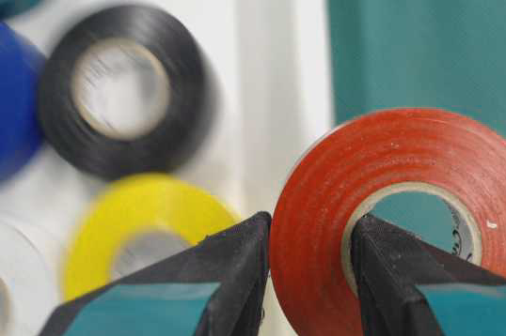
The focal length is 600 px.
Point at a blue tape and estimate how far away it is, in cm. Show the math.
Location: (22, 62)
Endpoints: (22, 38), (22, 166)
Size in the image = 166 - 38 = 128 px
Physical size ≈ 5.1 cm
Distance = focal length · physical size / size in the image = 600 · 5.1 / 128 = 23.9 cm
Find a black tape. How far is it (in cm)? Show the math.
Location: (162, 148)
Endpoints: (38, 104), (208, 78)
Size in the image = √((208 - 38)² + (104 - 78)²) = 172 px
Physical size ≈ 6.7 cm
Distance = focal length · physical size / size in the image = 600 · 6.7 / 172 = 23.4 cm
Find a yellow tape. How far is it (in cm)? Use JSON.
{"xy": [141, 205], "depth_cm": 22.7}
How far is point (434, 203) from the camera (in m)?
0.236
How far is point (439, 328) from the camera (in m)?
0.081
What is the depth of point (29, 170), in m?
0.252
